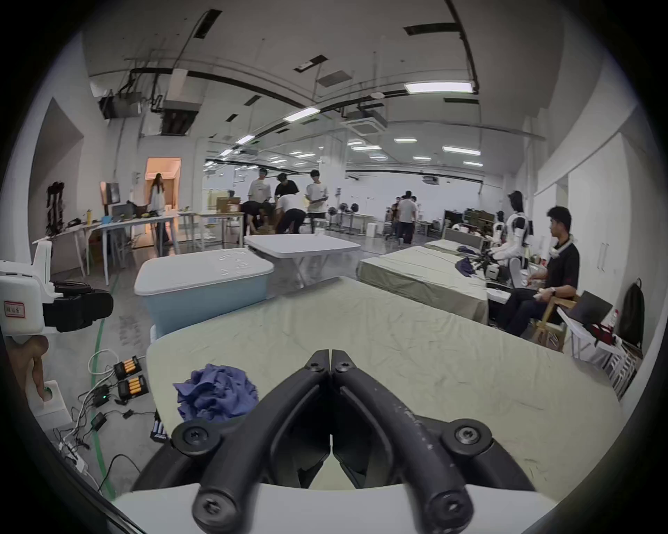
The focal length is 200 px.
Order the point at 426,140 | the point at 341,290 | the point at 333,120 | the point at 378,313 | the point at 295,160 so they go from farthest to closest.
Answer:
the point at 295,160, the point at 333,120, the point at 426,140, the point at 341,290, the point at 378,313

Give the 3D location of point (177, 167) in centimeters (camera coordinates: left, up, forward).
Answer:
(492.1, 316.0, 436.5)

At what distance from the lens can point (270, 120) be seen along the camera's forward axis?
589.0 centimetres

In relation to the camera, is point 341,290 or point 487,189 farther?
point 487,189

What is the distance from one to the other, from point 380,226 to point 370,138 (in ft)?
11.91

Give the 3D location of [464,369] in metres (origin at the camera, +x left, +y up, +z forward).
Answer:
(-0.457, -0.356, 0.537)

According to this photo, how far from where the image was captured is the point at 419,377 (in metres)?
0.52

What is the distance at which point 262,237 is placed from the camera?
1118mm

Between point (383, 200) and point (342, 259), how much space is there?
15.972 ft

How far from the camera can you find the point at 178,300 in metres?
0.56

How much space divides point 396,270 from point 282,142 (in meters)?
9.55

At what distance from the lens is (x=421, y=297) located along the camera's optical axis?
1437 mm

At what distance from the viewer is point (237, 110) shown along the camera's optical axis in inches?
205.98

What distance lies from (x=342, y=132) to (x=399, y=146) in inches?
102.19

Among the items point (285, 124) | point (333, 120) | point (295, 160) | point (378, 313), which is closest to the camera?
point (378, 313)

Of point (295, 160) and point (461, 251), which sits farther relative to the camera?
point (295, 160)

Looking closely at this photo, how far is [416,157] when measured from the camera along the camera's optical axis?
7307 mm

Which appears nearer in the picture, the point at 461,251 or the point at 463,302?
the point at 463,302

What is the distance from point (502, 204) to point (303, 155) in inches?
357.53

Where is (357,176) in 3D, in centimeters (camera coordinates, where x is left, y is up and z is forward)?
(-99.9, 390.7, 777.5)

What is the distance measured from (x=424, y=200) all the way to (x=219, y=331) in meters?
8.74

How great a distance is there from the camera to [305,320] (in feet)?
2.52

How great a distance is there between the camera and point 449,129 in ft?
15.73
